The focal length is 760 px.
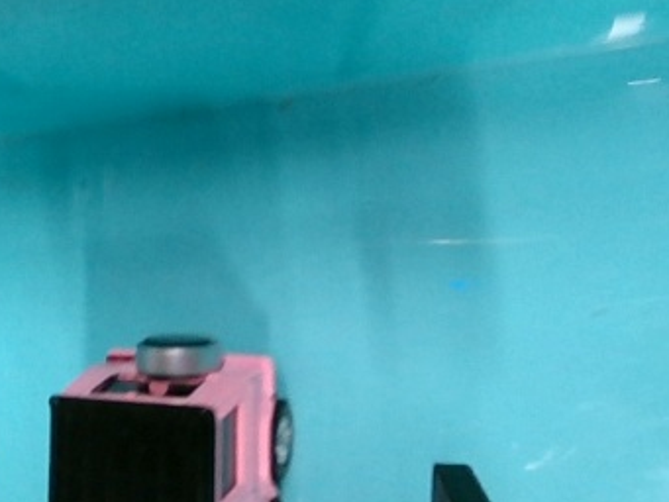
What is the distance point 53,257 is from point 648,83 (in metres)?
0.177

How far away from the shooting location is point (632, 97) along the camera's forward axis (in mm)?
201

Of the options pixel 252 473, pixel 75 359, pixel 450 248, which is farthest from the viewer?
pixel 75 359

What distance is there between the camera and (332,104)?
215 millimetres

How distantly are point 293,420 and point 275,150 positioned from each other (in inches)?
3.04

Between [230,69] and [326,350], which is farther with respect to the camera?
[326,350]

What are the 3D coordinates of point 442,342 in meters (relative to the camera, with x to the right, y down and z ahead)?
(0.029, 0.024, 0.211)

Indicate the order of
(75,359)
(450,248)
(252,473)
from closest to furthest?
(252,473) → (450,248) → (75,359)

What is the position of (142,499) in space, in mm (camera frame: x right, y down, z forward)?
(-43, 56, 171)

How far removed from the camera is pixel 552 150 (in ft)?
0.671

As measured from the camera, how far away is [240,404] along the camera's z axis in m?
0.182

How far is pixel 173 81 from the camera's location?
19.6cm

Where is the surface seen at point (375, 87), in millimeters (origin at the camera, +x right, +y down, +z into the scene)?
(11, -46, 213)

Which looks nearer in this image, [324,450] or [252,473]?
[252,473]

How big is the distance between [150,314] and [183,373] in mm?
49

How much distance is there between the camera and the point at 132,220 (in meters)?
0.227

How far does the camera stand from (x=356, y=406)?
215mm

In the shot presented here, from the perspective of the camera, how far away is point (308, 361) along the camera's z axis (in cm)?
21.8

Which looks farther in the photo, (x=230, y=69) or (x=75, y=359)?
(x=75, y=359)

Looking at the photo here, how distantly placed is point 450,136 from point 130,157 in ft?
0.312

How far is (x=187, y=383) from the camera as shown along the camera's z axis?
0.182 metres

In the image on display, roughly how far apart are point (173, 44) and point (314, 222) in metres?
0.068

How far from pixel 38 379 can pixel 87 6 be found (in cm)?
13.2
